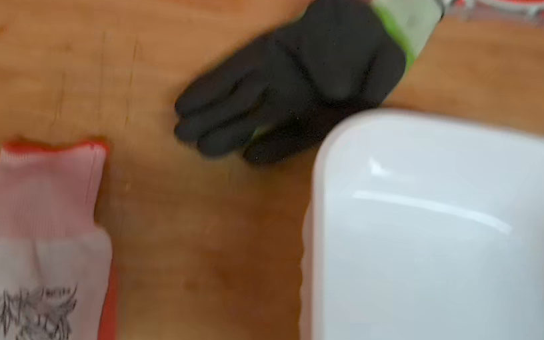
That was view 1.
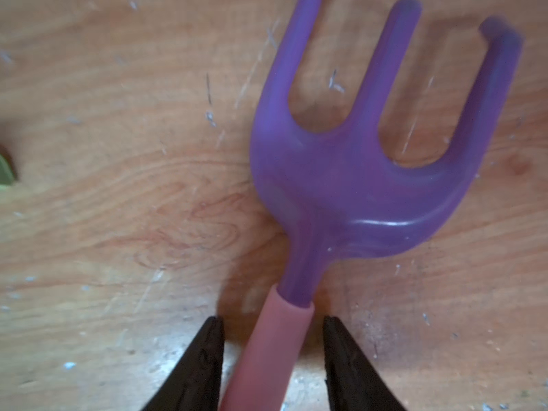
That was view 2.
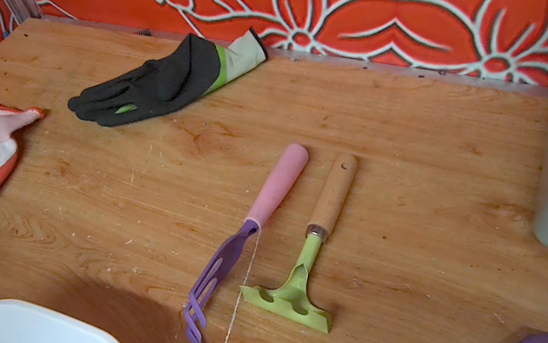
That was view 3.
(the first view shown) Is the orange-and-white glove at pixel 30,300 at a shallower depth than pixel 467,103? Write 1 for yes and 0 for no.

1

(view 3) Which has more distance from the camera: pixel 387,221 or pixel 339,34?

pixel 339,34

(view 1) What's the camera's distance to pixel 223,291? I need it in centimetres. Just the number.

26.2

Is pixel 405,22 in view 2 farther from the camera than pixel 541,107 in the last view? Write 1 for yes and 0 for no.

0

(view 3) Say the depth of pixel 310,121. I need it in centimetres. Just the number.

47.7

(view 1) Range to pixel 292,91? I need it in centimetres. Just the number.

32.2

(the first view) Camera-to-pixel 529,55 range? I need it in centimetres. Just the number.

41.7

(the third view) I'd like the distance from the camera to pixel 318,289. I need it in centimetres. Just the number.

34.4

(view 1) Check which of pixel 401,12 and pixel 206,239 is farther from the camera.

pixel 401,12

